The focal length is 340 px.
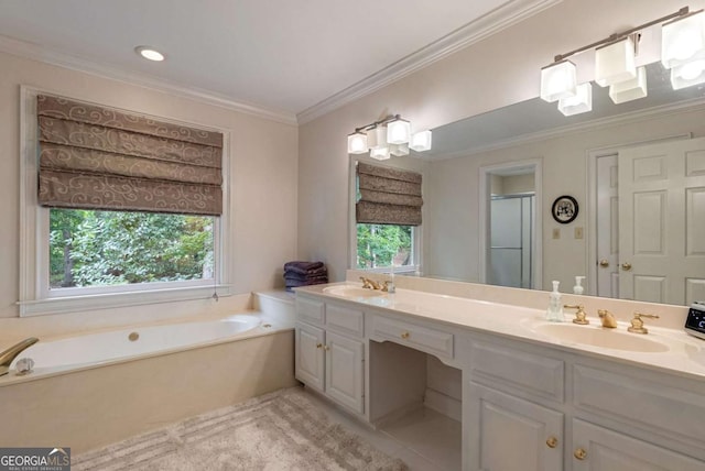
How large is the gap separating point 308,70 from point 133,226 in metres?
1.89

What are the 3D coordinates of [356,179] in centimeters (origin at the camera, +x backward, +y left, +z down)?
(-288, -3, -48)

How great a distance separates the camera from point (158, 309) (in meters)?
2.85

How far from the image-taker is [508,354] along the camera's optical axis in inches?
52.7

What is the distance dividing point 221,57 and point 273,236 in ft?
5.43

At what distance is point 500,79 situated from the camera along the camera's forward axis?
1.91 m

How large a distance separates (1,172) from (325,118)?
7.85 feet

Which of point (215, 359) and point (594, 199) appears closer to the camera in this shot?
point (594, 199)

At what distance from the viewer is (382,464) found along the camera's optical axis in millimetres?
1754

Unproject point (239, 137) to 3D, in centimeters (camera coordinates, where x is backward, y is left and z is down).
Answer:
(-323, 108, -94)

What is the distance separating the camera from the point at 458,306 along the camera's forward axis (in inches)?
74.4

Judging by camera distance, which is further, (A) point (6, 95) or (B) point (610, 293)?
(A) point (6, 95)

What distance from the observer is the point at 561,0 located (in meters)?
1.65

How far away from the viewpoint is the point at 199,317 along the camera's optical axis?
2.99 m

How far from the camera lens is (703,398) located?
0.93 metres

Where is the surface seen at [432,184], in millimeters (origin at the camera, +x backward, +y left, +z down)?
(-2334, -552, -354)

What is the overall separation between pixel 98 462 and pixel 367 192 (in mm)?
2380

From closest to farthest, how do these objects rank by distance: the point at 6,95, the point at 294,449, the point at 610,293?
the point at 610,293 → the point at 294,449 → the point at 6,95

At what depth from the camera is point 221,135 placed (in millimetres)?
3109

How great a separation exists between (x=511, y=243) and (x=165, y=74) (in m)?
2.81

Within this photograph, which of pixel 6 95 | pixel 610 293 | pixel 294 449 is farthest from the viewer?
pixel 6 95

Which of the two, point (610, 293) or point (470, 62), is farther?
point (470, 62)

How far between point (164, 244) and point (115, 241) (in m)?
0.35
